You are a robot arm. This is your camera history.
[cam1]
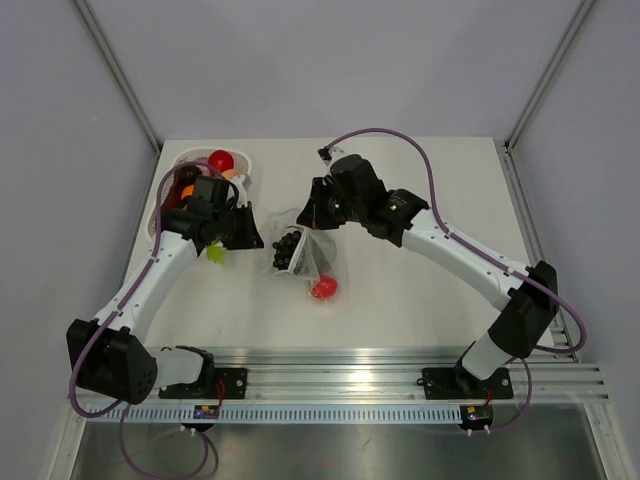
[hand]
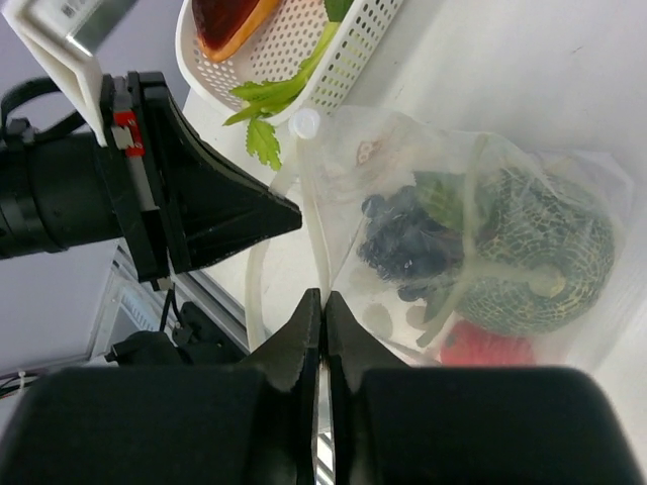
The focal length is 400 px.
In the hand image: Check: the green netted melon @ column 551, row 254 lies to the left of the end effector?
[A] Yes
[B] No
[B]
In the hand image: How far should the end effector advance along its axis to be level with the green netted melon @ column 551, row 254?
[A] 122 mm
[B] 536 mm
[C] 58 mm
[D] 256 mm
[A]
